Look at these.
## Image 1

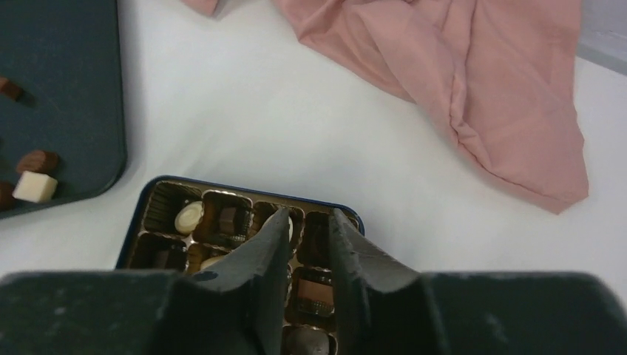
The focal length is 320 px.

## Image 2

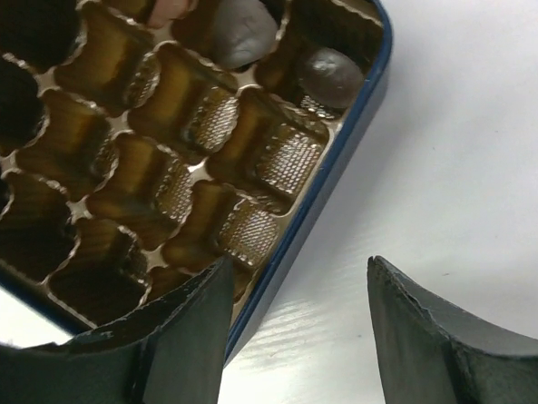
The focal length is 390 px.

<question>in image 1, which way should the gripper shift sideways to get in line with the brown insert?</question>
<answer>left</answer>
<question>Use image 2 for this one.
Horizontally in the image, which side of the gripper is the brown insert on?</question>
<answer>left</answer>
